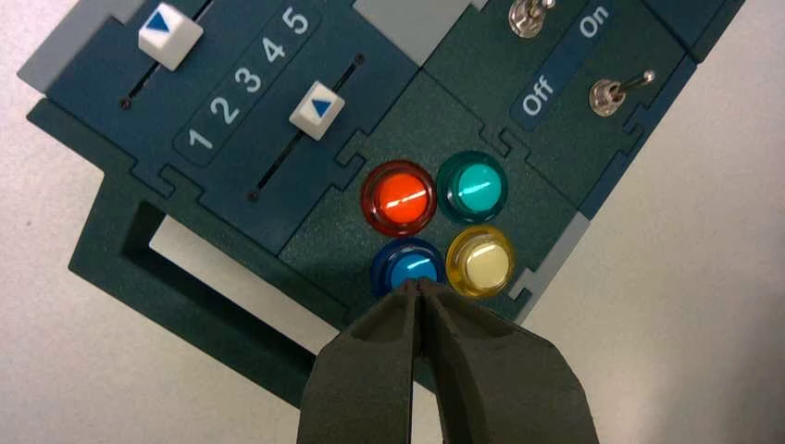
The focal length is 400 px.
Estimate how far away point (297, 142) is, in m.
0.168
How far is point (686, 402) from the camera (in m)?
0.327
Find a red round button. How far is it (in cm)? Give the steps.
Pixel: (399, 203)
Opposite edges: (398, 160), (398, 235)
Size in pixels = 235 - 160 = 75 px
True size ≈ 3.2 cm
Depth = focal length * true size / size in pixels = 400 * 3.2 / 75 = 17.1 cm
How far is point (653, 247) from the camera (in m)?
0.309
